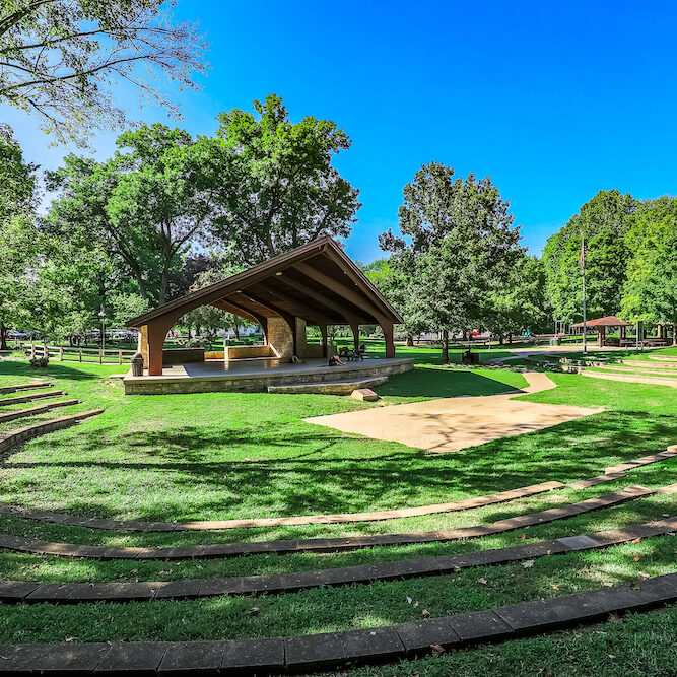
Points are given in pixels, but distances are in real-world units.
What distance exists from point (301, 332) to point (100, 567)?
2000cm

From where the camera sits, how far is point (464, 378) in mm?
18750

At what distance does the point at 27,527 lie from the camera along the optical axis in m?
4.20

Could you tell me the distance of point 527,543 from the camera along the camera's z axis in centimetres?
335

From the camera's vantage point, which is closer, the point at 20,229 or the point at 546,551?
the point at 546,551

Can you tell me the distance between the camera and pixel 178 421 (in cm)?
982

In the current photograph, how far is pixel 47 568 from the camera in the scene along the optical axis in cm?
316

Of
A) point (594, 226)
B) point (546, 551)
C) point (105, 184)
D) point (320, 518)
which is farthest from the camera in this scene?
point (594, 226)

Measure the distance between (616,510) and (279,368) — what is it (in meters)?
13.8

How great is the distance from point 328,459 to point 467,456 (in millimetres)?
2415

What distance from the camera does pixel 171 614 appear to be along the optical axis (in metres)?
2.42

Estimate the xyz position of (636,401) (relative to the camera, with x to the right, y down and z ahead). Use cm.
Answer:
(869, 183, 1216)

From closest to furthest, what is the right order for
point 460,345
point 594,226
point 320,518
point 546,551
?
1. point 546,551
2. point 320,518
3. point 460,345
4. point 594,226

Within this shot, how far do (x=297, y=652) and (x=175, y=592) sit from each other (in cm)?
110

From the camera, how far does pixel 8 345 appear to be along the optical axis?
3003cm

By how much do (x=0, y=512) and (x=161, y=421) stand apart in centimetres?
524

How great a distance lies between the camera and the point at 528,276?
46250mm

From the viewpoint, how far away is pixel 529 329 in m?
43.9

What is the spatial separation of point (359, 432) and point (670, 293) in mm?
24478

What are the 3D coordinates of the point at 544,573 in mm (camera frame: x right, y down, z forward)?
(1338, 1530, 2713)

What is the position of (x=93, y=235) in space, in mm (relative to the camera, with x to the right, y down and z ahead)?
(-16766, -7026, 28625)

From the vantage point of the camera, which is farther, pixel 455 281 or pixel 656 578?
pixel 455 281

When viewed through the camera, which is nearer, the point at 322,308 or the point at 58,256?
the point at 58,256
